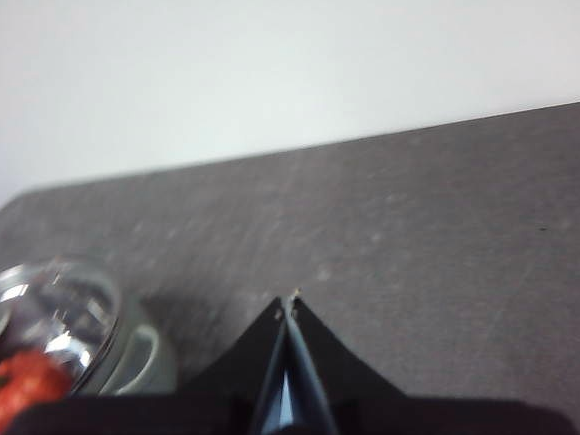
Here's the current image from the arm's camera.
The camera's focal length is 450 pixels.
1. Tell me the distance from the viewpoint to the orange-red pumpkin at pixel 18,388. I need it in metres.
That's 0.389 m.
2. Figure out whether the spot at pixel 541,67 or the spot at pixel 319,404 is nearer the camera.
It looks like the spot at pixel 319,404 is nearer.
3. Compute the depth of the spot at pixel 326,87 in camera coordinates. I need it in metres.
About 0.754 m from the camera.
4. Pick the nearer of the spot at pixel 455,239 and the spot at pixel 481,151.
The spot at pixel 455,239, I think.
5. The spot at pixel 468,191 vs the spot at pixel 491,384: is the first one nearer the camera? Reply YES or NO.
NO
6. Please compute the straight-line distance between the spot at pixel 319,404 and the orange-red pumpkin at pixel 18,388. I need it in metres.
roughly 0.406 m
